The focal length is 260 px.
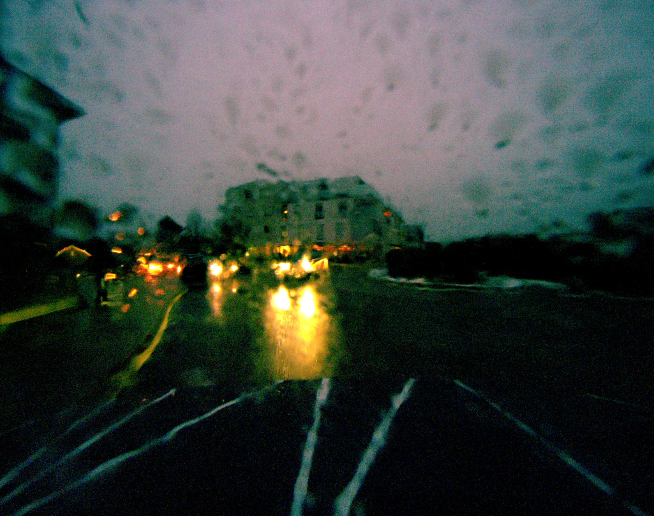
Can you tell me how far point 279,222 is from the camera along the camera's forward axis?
4050 centimetres

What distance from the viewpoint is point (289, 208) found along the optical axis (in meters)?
39.6

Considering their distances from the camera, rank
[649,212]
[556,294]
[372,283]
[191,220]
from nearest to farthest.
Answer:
[556,294], [372,283], [191,220], [649,212]

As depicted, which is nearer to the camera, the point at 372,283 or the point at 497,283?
the point at 497,283

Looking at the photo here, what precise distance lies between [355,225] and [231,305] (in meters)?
28.4

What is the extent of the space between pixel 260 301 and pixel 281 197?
111 feet

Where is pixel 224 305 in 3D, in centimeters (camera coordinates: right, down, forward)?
(-330, 151, 825)

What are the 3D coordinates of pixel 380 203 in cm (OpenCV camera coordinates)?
(841, -847, 3958)

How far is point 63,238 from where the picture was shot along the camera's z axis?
6.01 metres

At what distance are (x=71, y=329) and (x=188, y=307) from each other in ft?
9.51

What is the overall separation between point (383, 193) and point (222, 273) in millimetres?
47681

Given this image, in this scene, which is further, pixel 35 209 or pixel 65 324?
pixel 65 324

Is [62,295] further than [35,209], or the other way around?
[62,295]

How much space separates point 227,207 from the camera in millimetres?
44262

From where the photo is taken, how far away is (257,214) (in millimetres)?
41599

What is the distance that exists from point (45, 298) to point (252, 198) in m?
38.8

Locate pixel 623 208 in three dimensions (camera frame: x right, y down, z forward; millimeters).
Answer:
(51510, -8668, 44215)

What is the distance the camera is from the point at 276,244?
134 ft

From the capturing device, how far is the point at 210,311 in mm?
7429

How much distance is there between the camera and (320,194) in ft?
123

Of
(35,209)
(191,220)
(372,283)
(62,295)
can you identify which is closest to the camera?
(35,209)

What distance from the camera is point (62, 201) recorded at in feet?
33.5

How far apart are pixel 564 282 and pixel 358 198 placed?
28448mm
